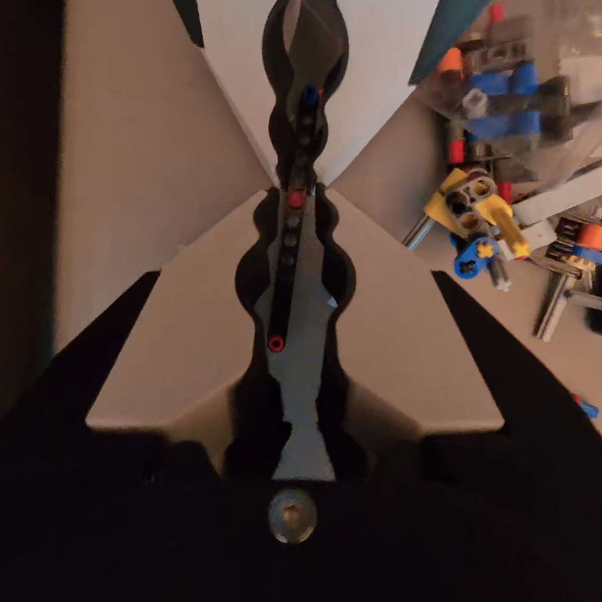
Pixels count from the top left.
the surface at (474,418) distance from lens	6.9 cm
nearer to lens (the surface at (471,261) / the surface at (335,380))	The surface at (335,380)
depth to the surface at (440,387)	7.3 cm
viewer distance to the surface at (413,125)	16.2 cm
